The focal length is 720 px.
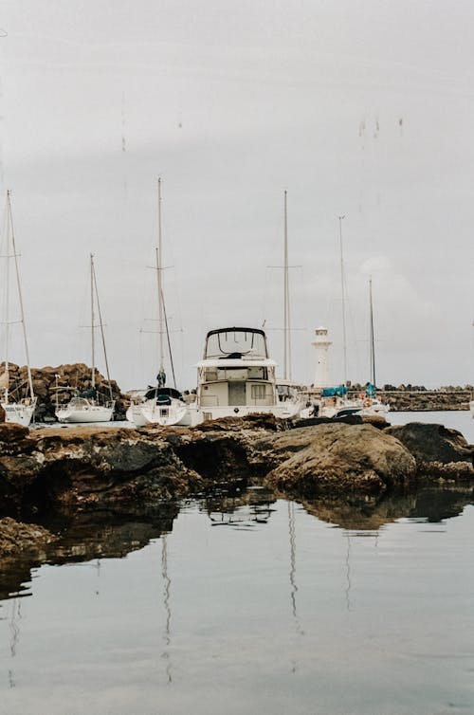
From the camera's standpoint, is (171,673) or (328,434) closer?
(171,673)

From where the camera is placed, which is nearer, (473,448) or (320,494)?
(320,494)

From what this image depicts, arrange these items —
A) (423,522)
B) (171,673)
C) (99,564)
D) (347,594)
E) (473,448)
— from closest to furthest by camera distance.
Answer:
1. (171,673)
2. (347,594)
3. (99,564)
4. (423,522)
5. (473,448)

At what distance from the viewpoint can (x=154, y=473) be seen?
16469mm

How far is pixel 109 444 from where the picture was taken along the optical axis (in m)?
15.7

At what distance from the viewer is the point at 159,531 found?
12.0 m

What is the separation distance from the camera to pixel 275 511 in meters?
14.1

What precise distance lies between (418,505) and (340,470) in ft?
7.78

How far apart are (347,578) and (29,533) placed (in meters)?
5.02

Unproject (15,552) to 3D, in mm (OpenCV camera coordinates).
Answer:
(-3091, 2720, 10008)

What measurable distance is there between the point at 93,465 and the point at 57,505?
1103 millimetres

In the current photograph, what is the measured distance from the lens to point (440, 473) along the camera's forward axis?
790 inches

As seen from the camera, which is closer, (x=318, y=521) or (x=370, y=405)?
(x=318, y=521)

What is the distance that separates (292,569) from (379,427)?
18.8m

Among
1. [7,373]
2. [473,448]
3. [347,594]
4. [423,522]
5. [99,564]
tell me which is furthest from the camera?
[7,373]

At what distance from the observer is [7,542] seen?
1006 centimetres

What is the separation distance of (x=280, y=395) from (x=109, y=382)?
110 feet

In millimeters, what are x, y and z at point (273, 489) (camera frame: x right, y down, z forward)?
(910, 3298, 17875)

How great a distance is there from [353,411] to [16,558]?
53315 millimetres

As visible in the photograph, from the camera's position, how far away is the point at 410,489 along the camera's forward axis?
1731 centimetres

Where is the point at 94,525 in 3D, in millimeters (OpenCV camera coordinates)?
(-2495, 2942, 12531)

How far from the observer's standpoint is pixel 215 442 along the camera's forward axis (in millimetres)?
22641

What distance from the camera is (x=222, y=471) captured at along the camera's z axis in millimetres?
22547
